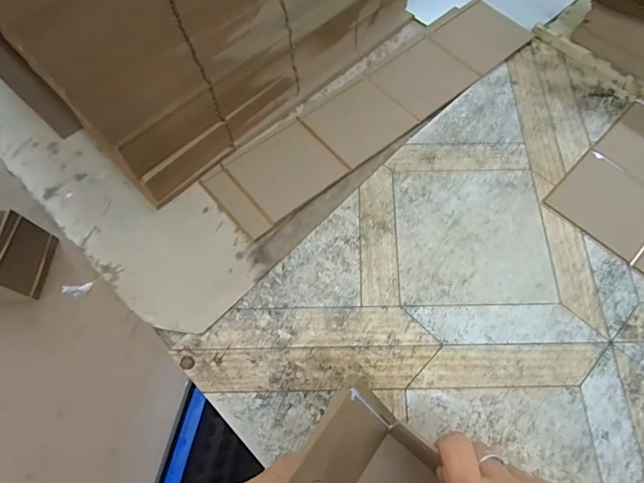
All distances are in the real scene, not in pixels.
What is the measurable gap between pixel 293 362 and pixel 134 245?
0.733 feet

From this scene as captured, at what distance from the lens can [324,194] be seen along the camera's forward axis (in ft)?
1.53

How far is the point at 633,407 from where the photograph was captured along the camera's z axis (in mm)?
337

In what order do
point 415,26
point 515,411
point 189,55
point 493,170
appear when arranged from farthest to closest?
point 415,26, point 493,170, point 189,55, point 515,411

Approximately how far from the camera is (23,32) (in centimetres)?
30.3

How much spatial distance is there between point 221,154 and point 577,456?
0.47m

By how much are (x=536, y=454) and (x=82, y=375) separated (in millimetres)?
622

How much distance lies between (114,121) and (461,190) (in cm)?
35.3

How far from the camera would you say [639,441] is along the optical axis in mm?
324

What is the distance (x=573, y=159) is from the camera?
17.71 inches

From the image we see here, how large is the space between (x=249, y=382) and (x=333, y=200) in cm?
20.8

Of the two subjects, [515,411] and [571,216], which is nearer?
[515,411]

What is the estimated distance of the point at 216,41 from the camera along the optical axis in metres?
0.41

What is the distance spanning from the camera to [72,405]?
2.073 ft

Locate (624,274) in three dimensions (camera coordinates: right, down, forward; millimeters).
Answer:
(310, 34, 388)

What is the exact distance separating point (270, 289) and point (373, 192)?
15.7 centimetres

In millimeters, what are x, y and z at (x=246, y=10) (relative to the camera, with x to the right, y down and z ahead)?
(-72, -223, 407)

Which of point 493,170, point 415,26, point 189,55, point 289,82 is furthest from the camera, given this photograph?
point 415,26

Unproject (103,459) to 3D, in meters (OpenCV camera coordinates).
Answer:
(-0.312, 0.314, 0.618)

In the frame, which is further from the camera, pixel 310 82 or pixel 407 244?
pixel 310 82

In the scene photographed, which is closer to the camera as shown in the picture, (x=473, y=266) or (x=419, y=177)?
(x=473, y=266)

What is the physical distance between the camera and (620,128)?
461mm

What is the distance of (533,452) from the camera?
330mm
